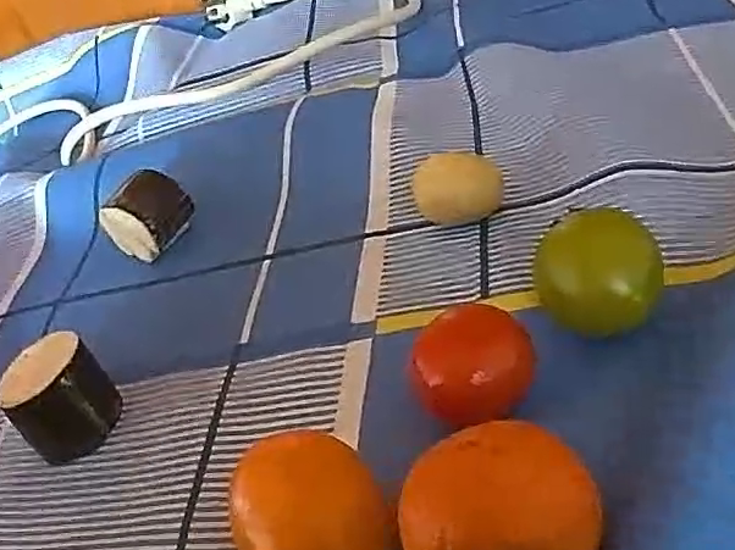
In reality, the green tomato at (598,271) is 3.3 cm wide.
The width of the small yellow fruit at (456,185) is 2.9 cm.
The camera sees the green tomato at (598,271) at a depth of 17.8 cm.
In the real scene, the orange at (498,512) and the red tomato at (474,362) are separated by 5.1 cm, point to point.
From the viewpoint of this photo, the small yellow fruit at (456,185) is 23.0 cm away.
